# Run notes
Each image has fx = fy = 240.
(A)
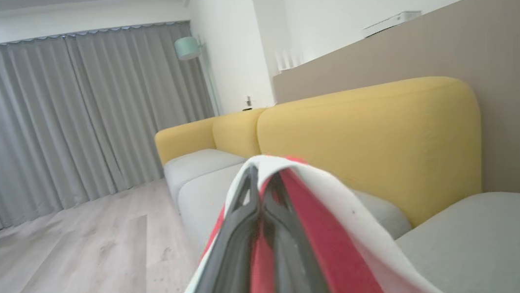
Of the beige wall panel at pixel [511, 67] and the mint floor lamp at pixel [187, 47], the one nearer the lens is the beige wall panel.
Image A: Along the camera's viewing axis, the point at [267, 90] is 198 cm out.
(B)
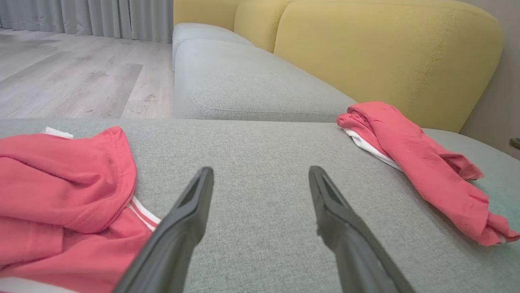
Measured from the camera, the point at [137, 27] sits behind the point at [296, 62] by 177 cm.
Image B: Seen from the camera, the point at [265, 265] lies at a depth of 17 cm.
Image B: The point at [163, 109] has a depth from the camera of 131 cm.
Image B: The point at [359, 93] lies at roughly 85 cm from the camera.
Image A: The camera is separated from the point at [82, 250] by 166 cm.
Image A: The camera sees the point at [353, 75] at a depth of 118 cm.
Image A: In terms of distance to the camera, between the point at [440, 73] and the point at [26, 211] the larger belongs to the point at [26, 211].
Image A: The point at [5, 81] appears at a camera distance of 260 cm.
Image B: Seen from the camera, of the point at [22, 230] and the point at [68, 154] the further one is the point at [68, 154].
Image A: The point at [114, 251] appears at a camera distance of 153 cm.
